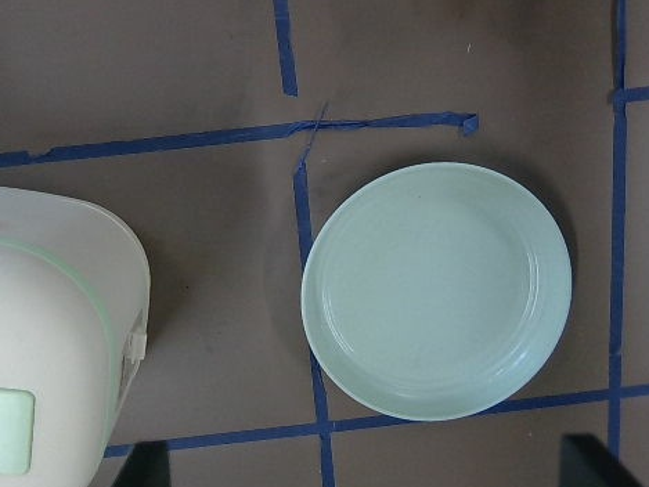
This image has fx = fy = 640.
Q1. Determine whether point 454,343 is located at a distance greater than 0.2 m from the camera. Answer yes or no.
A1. yes

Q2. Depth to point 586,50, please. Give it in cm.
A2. 45 cm

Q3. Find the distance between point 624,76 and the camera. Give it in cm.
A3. 46 cm

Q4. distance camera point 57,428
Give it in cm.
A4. 31 cm

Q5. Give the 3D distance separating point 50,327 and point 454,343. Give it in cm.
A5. 30 cm

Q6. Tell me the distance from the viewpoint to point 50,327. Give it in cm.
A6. 30 cm

